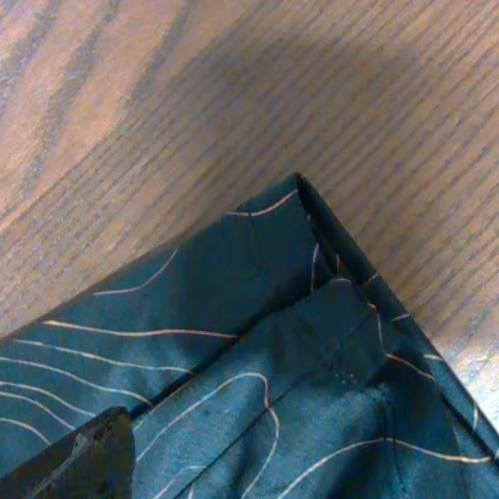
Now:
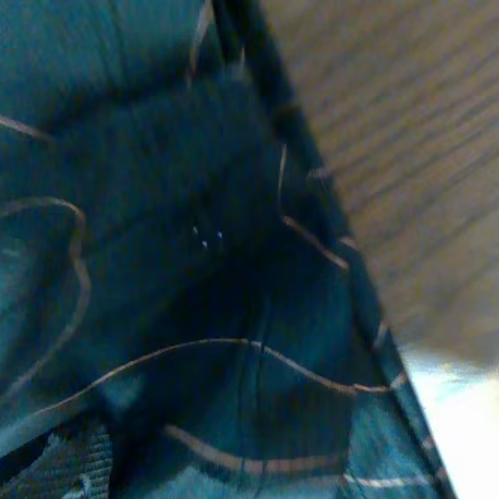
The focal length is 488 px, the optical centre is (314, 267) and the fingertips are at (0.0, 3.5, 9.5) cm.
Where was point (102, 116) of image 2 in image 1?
[269, 320]
